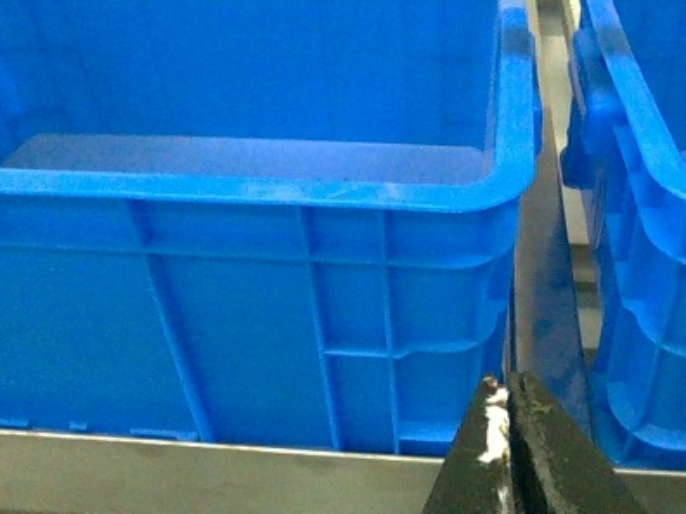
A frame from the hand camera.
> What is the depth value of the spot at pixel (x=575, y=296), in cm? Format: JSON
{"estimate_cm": 39.0}
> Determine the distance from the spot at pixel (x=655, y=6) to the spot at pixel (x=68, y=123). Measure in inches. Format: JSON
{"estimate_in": 18.7}
